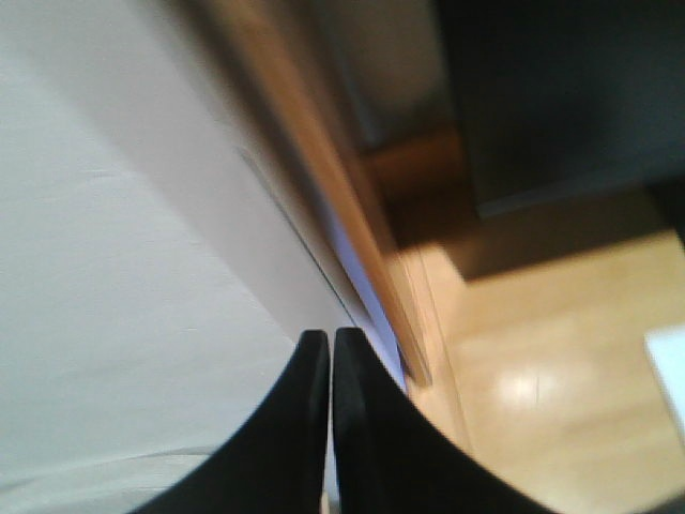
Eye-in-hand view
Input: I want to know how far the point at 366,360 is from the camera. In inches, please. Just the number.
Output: 3.9
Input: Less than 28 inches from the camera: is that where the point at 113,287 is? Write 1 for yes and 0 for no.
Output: 1
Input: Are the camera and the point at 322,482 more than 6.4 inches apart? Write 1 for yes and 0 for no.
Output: 0
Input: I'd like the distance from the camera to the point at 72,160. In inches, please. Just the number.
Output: 8.8
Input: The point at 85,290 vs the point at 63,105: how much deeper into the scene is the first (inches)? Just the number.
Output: 3.6
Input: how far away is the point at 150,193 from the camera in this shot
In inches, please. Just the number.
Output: 9.7
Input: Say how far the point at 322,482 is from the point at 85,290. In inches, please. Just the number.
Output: 10.4
